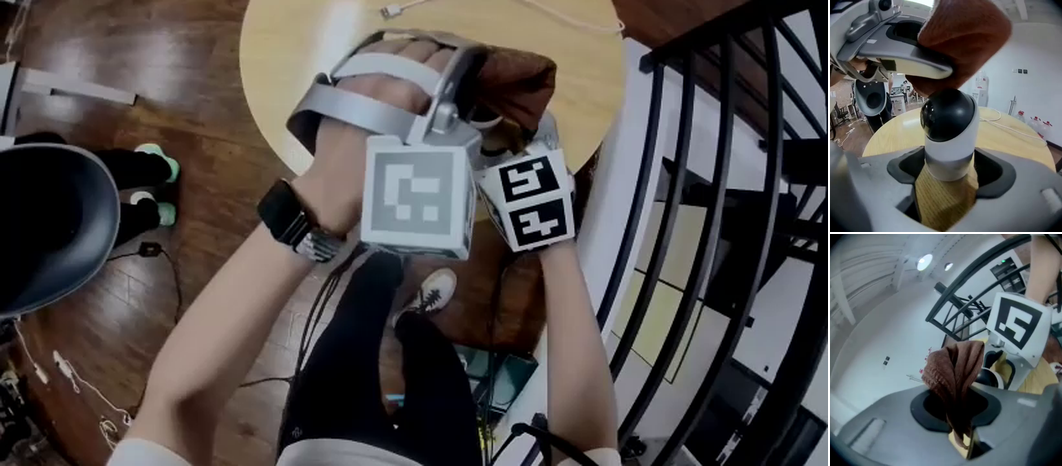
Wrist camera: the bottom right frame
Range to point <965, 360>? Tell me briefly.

About 0.3 ft from the camera.

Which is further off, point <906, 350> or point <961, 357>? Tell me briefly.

I'd go with point <906, 350>.

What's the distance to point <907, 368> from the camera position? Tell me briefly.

Roughly 4.8 ft from the viewpoint.

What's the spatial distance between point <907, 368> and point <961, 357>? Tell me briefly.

Just about 5.6 ft.

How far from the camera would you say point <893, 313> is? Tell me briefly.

It's about 4.8 ft away.

